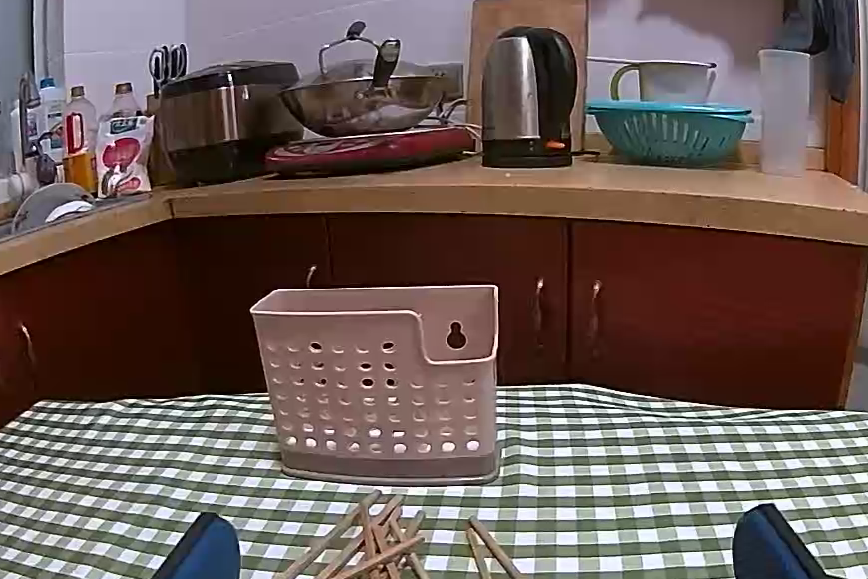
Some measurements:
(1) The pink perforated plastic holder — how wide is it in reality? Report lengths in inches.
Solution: 7.1
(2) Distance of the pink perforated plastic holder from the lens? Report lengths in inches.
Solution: 17.4
